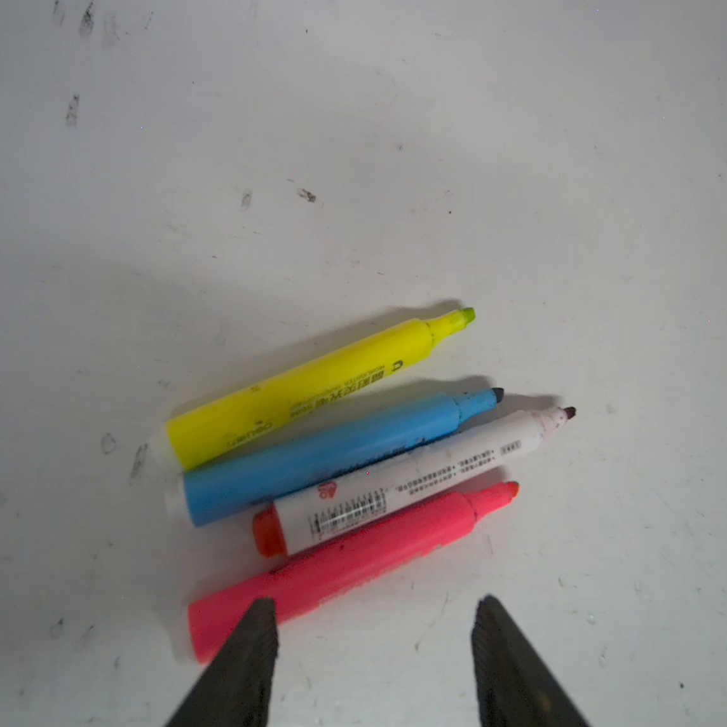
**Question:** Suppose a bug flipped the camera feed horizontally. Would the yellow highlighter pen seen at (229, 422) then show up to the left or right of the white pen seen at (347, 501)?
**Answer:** right

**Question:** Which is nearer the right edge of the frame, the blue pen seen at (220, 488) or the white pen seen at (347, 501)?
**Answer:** the white pen

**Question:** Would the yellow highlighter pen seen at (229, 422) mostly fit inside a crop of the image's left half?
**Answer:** yes

